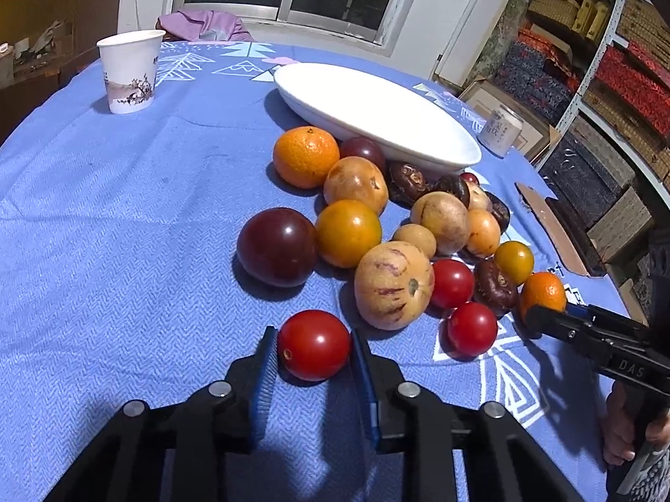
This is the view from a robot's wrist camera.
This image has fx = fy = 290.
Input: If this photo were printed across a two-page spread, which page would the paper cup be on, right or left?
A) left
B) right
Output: A) left
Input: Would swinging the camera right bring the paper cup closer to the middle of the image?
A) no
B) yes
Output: A) no
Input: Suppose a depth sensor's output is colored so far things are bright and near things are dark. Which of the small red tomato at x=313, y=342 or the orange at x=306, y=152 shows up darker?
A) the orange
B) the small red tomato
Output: B) the small red tomato
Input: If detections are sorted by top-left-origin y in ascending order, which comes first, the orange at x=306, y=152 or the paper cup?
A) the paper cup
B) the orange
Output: A) the paper cup
